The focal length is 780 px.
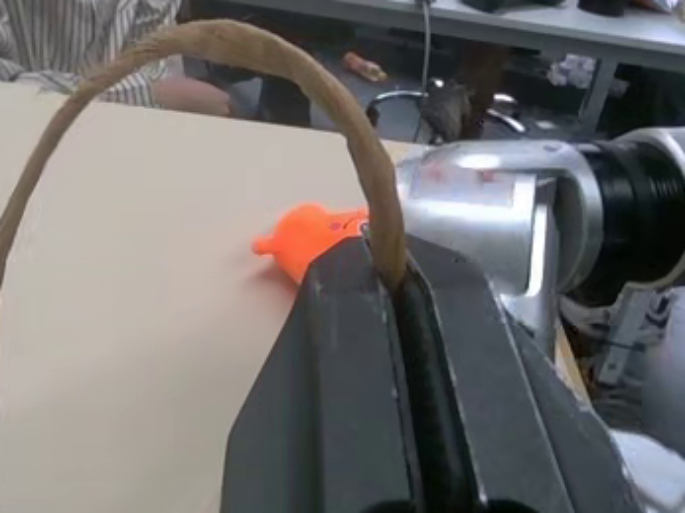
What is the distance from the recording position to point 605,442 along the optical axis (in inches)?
2.67

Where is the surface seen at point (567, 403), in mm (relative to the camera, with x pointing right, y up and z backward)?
(20, -13, -70)

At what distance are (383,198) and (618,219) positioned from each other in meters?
0.260

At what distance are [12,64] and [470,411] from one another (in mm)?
989

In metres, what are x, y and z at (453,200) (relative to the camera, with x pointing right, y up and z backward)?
(0.037, 0.019, -0.265)

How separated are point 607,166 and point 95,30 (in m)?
0.835

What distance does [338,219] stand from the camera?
0.535m

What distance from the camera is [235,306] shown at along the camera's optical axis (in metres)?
0.506

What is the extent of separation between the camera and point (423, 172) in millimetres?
278

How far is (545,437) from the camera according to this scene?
6.5 centimetres

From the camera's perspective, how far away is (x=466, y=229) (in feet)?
0.840

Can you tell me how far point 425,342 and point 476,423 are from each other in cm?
1.1

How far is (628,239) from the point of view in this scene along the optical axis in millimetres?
325

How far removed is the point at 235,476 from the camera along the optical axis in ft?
0.225

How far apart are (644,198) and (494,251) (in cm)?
10.8

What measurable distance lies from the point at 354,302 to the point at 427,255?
0.012 metres

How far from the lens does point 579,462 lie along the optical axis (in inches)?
2.55

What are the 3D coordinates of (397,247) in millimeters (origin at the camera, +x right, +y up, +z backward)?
(6, 1, -83)
